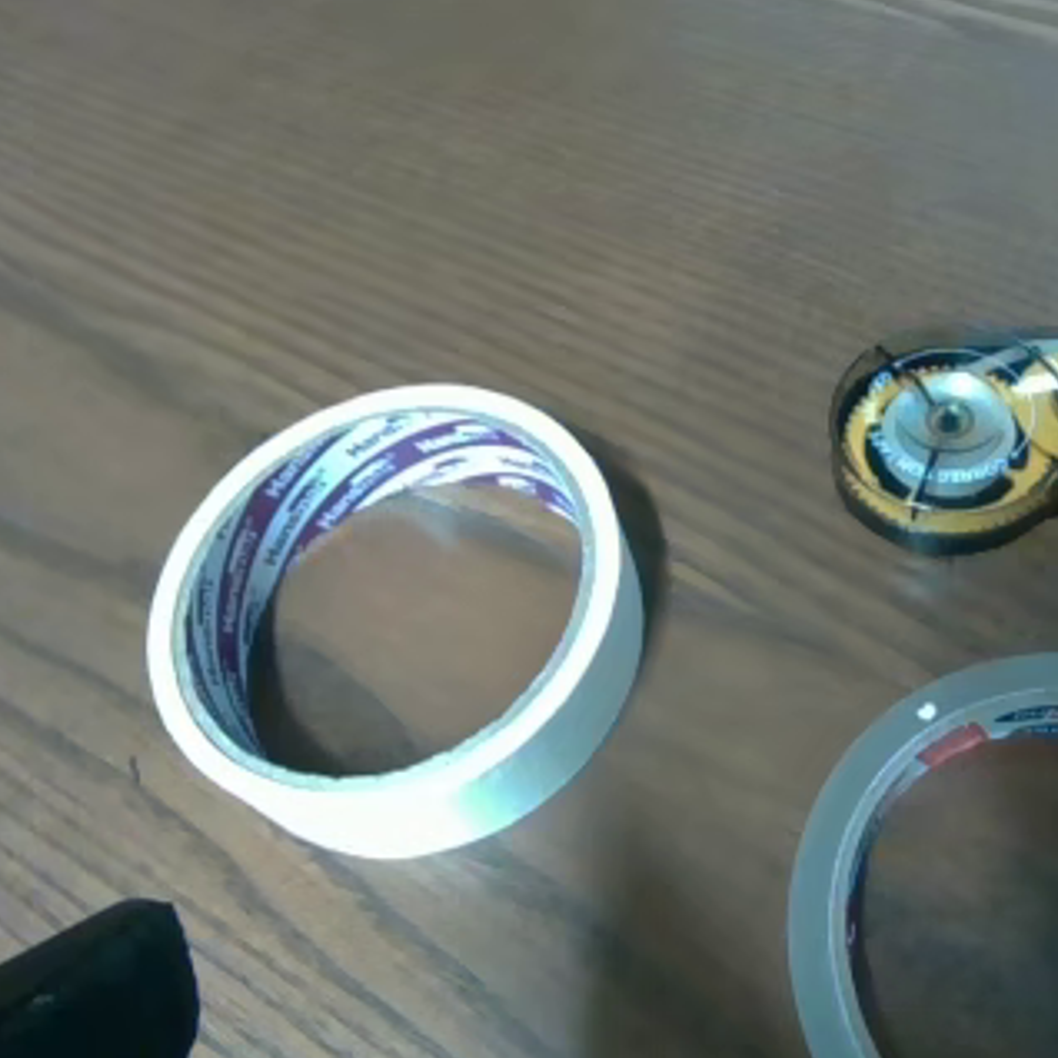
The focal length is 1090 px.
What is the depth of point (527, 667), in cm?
21.2
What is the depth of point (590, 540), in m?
0.20
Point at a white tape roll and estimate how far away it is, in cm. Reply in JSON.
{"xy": [430, 434], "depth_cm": 22.7}
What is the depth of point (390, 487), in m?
0.24
